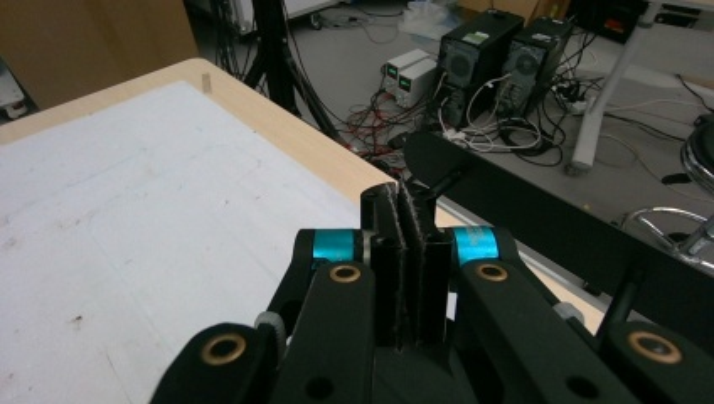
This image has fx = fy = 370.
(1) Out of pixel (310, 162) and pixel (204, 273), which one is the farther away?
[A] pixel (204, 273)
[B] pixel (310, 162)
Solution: [B] pixel (310, 162)
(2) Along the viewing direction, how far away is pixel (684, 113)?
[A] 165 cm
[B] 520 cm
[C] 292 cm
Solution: [A] 165 cm
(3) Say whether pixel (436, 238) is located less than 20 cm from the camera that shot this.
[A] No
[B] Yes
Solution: [B] Yes
